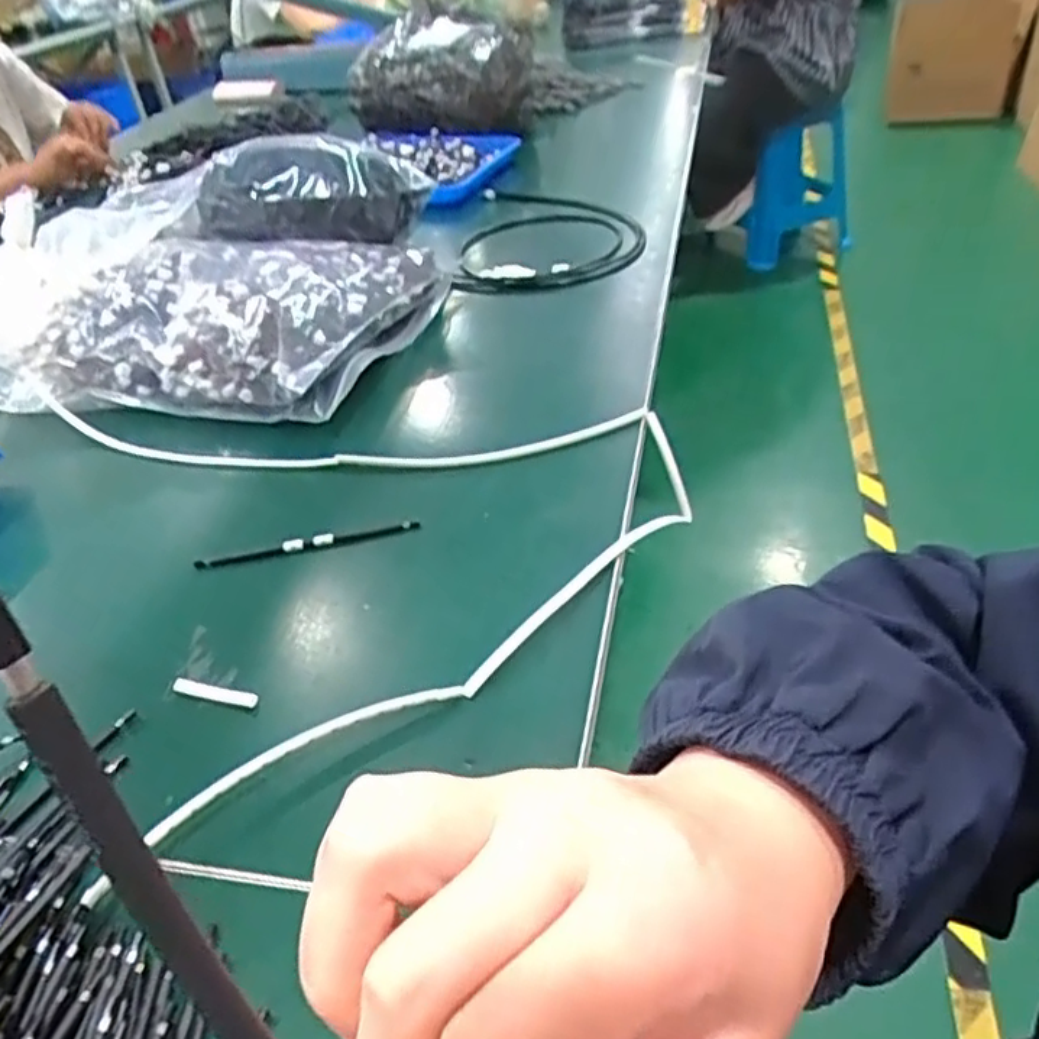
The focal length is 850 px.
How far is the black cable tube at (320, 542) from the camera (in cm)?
60.6
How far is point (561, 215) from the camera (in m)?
1.04
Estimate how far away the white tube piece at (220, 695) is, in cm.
50.5
